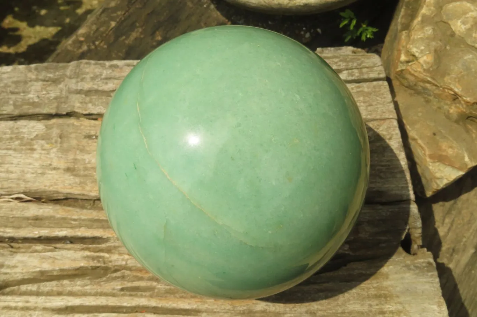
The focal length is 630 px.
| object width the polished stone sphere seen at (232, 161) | 5.1 inches. |
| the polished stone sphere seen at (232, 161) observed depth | 11.4 inches. |
